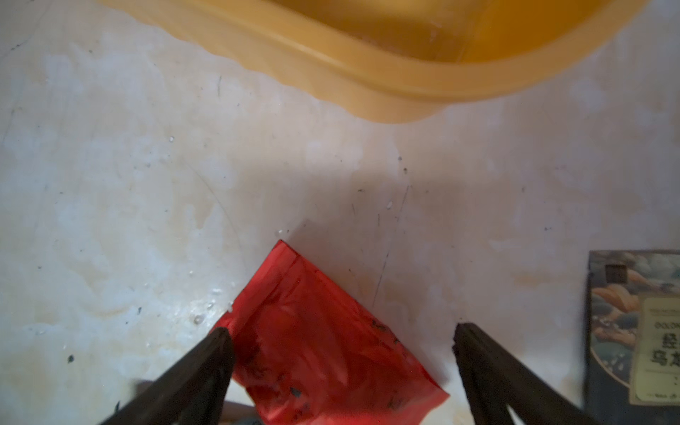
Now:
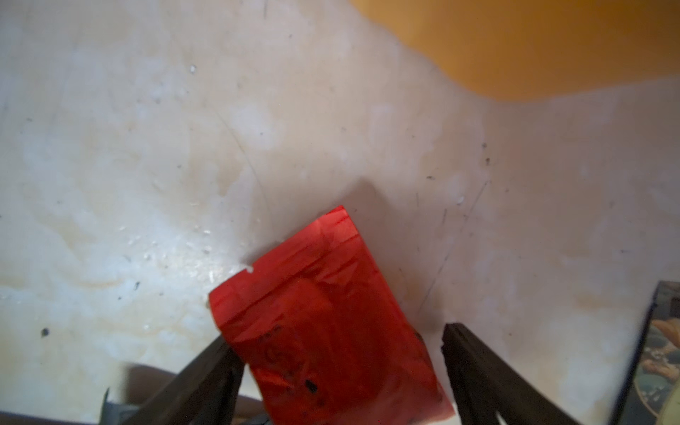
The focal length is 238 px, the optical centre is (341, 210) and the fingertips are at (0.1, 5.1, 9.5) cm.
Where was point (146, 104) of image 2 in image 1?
[140, 169]
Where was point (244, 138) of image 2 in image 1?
[212, 182]
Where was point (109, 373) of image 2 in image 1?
[120, 390]
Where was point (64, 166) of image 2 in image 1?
[84, 223]
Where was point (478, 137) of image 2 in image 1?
[393, 153]
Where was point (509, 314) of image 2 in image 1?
[456, 299]
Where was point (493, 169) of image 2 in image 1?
[411, 176]
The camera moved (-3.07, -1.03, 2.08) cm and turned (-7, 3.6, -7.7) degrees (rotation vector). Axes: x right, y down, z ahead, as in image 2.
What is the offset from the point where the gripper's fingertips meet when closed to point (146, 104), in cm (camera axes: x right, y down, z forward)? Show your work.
Same point in image 1: (140, 169)
Lens distortion: small
Corrected for the turn = (140, 169) rotated by (7, -3.6, 7.7) degrees = (115, 104)
Shift in x = 115 - 146 = -31 px
Pixels from centre = 115 - 341 = -226 px
Depth = (focal length * move right - pixels from centre * move ahead) / shift = (238 * (-3.07) - (-226) * 2.08) / (-31) = (-730.66 - (-470.08)) / (-31) = -260.58 / (-31) = 8.4 cm
Right of the camera: about -6.9 cm
Down from the camera: about -3.5 cm
Offset = (right, down, depth) - fingertips = (-6.9, -3.5, 8.4) - (0.1, 5.1, 9.5) = (-7.0, -8.6, -1.1) cm
Is that point where the fingertips would close? no
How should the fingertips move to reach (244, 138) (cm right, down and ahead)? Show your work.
Same point in image 1: (212, 182)
Lens distortion: small
Corrected for the turn = (212, 182) rotated by (7, -3.6, 7.7) degrees = (195, 131)
Shift in x = 195 - 244 = -49 px
Pixels from centre = 195 - 341 = -146 px
Depth = (focal length * move right - pixels from centre * move ahead) / shift = (238 * (-3.07) - (-146) * 2.08) / (-49) = (-730.66 - (-303.68)) / (-49) = -426.98 / (-49) = 8.7 cm
Right of the camera: about -3.5 cm
Down from the camera: about -2.4 cm
Offset = (right, down, depth) - fingertips = (-3.5, -2.4, 8.7) - (0.1, 5.1, 9.5) = (-3.6, -7.5, -0.8) cm
Is that point where the fingertips would close? no
